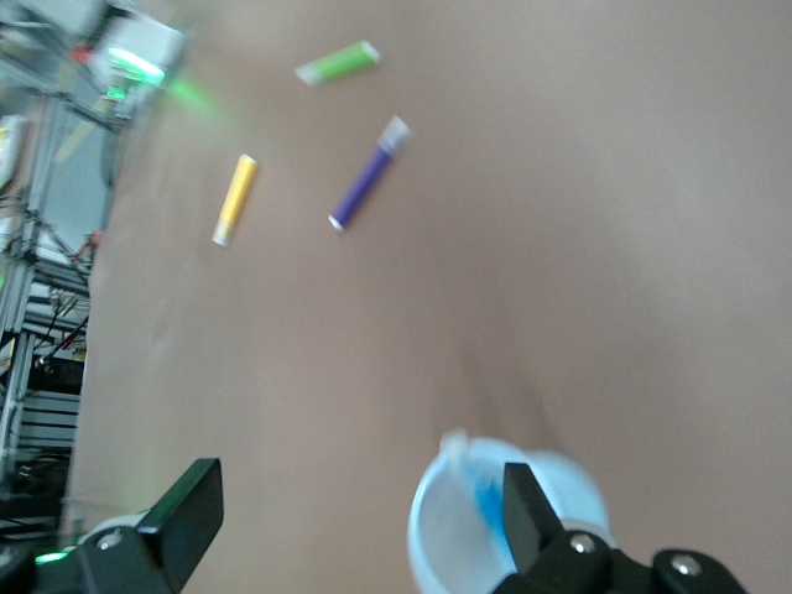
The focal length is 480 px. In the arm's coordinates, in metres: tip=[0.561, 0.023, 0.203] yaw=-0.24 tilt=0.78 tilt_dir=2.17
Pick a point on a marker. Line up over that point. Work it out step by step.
Marker: at (397, 133)
Going straight down, the gripper lands at: (561, 475)
Offset right in the image: about -0.125 m
Offset up in the image: about 0.342 m
Image right, in the arm's axes = (cos(yaw), sin(yaw)) = (cos(-0.24), sin(-0.24)) = (0.971, -0.238)
Image up, in the arm's axes = (-sin(yaw), cos(yaw)) = (0.238, 0.971)
Move = offset right * image right + offset up * image up = -0.125 * (0.971, -0.238) + 0.342 * (0.238, 0.971) = (-0.040, 0.362) m
Target = tip + move = (0.561, 0.023) + (-0.040, 0.362) = (0.521, 0.385) m
Distance to move = sqrt((-0.040)^2 + 0.362^2) = 0.364 m
Lined up to begin with (within 0.02 m)? 0.364 >= 0.02, so no
